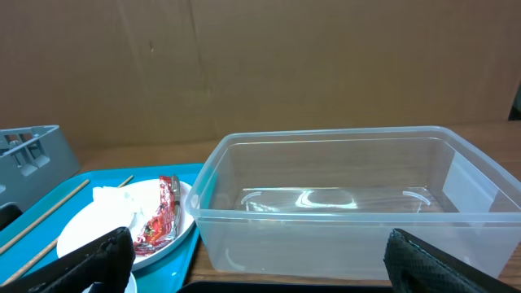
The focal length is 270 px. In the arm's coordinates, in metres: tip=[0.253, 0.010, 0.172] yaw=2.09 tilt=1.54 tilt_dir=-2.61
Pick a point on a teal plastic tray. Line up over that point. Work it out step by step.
Teal plastic tray: pixel (159, 277)
Going straight down, the gripper lands: below the picture
Error right in the picture ≈ -0.135 m
Error up in the picture ≈ 0.133 m
Picture right, in the arm's axes = (cos(yaw), sin(yaw)) = (cos(2.09), sin(2.09)) = (-0.496, 0.868)
Picture up, in the arm's axes = (-sin(yaw), cos(yaw)) = (-0.868, -0.496)
Move = error right · picture right + error up · picture up = -0.135 · (-0.496, 0.868) + 0.133 · (-0.868, -0.496) = (-0.048, -0.183) m
Goal = tip + move = (0.253, 0.010) + (-0.048, -0.183) = (0.205, -0.173) m
Length of the move = √((-0.048)² + (-0.183)²) = 0.189 m
Lined up before the move (within 0.02 m)? 0.189 ≥ 0.02, so no
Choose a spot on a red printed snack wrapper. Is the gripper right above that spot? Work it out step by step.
Red printed snack wrapper: pixel (156, 235)
Going straight down, the gripper lands: below the picture
Error right in the picture ≈ -0.154 m
Error up in the picture ≈ 0.187 m
Picture right, in the arm's axes = (cos(yaw), sin(yaw)) = (cos(2.09), sin(2.09)) = (-0.496, 0.868)
Picture up, in the arm's axes = (-sin(yaw), cos(yaw)) = (-0.868, -0.496)
Move = error right · picture right + error up · picture up = -0.154 · (-0.496, 0.868) + 0.187 · (-0.868, -0.496) = (-0.086, -0.226) m
Goal = tip + move = (0.253, 0.010) + (-0.086, -0.226) = (0.167, -0.216) m
Length of the move = √((-0.086)² + (-0.226)²) = 0.242 m
Lined up (within 0.02 m)? 0.242 ≥ 0.02, so no
